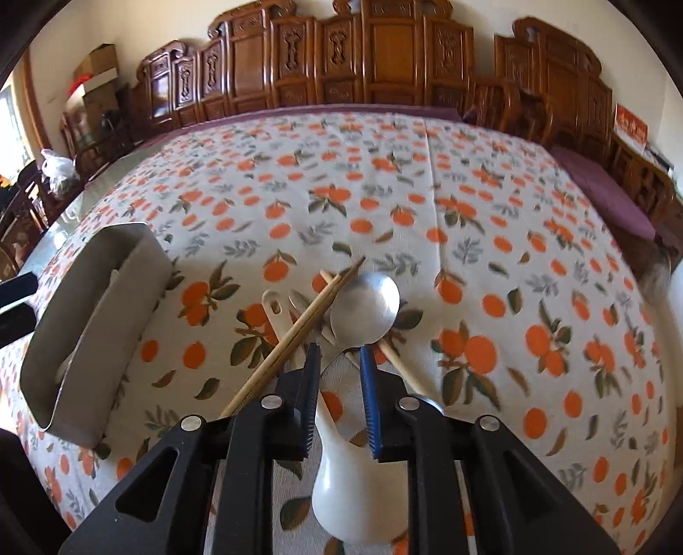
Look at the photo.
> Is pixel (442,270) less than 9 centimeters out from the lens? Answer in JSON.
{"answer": false}
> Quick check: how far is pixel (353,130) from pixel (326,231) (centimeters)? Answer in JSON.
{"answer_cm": 29.2}
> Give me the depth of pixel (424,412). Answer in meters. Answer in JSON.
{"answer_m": 0.076}
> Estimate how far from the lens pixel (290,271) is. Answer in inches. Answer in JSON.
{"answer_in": 8.2}
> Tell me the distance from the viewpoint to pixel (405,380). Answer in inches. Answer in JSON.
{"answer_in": 5.8}
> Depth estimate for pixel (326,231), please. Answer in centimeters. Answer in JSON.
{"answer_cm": 23.6}
